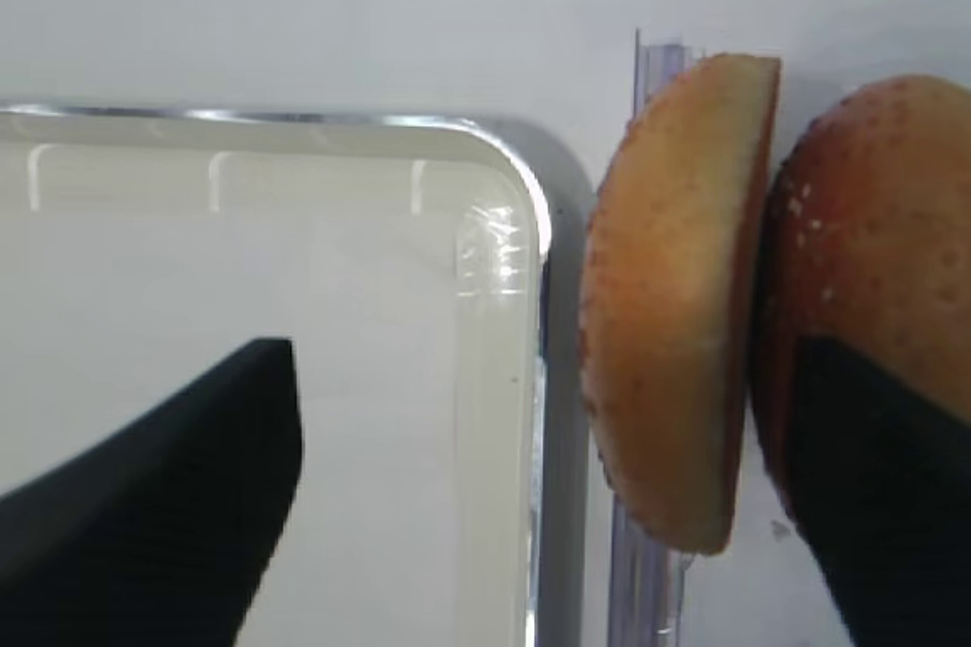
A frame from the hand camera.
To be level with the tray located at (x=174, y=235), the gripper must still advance 0.131 metres.
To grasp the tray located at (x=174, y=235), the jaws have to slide left.
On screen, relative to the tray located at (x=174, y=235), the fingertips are lower.
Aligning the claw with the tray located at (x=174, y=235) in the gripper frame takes 0.112 metres to the left and 0.029 metres down.
